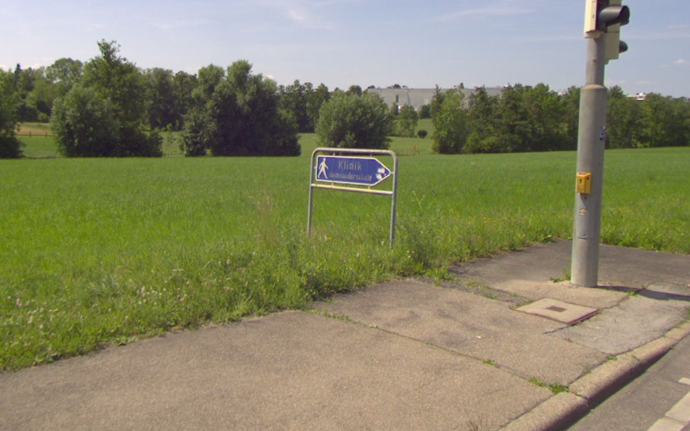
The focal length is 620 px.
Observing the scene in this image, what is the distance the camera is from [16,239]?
9134 mm

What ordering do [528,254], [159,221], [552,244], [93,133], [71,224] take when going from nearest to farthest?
1. [528,254]
2. [552,244]
3. [71,224]
4. [159,221]
5. [93,133]

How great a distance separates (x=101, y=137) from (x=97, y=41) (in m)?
11.7

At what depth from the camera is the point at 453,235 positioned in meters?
8.50

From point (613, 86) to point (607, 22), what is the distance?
2.16 feet

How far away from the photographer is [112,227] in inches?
425

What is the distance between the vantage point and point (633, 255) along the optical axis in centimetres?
859

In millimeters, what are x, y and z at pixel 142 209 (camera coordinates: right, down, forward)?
(-4586, -107, 13564)

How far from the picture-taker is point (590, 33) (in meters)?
6.43

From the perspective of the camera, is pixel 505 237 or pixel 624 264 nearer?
pixel 624 264

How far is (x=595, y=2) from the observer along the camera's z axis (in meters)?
6.30

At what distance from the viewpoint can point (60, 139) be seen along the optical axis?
67.6 metres

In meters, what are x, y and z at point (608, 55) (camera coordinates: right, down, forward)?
(2.67, -1.61, 6.78)

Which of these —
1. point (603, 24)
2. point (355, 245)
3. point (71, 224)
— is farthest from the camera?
point (71, 224)

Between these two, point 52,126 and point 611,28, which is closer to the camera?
point 611,28

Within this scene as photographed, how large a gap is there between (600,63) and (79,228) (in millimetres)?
8307

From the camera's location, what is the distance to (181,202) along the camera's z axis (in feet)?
47.4

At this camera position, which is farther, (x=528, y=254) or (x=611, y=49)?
(x=528, y=254)

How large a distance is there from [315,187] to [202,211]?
5.97 m

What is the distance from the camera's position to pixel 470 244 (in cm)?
819

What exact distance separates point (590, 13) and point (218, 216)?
8.10 metres

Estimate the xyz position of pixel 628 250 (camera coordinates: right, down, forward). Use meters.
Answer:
(3.70, 0.40, 9.05)

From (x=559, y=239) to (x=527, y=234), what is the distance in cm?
66
